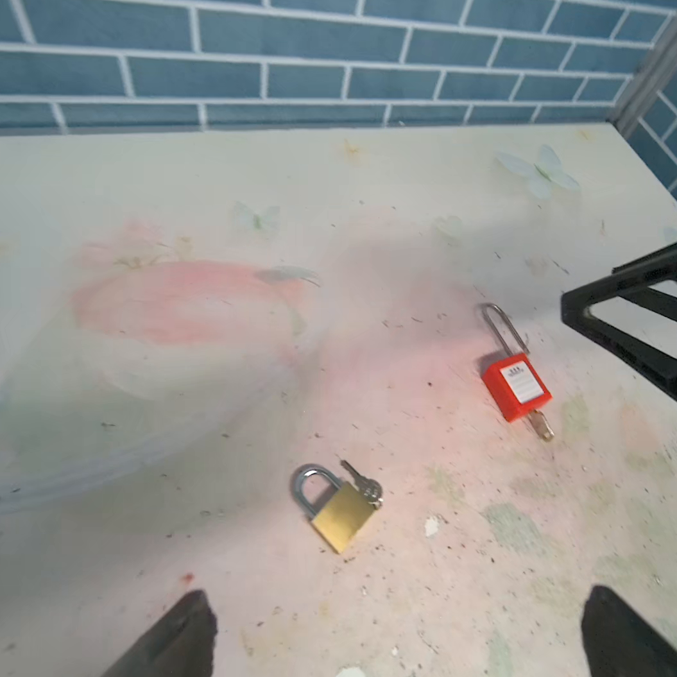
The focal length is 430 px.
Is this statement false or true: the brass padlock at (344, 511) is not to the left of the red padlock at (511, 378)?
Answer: false
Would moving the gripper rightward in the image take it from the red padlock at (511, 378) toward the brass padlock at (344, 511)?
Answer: no
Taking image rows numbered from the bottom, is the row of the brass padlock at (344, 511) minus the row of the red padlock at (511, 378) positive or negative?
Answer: negative
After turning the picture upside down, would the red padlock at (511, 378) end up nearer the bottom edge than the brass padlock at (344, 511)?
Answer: yes
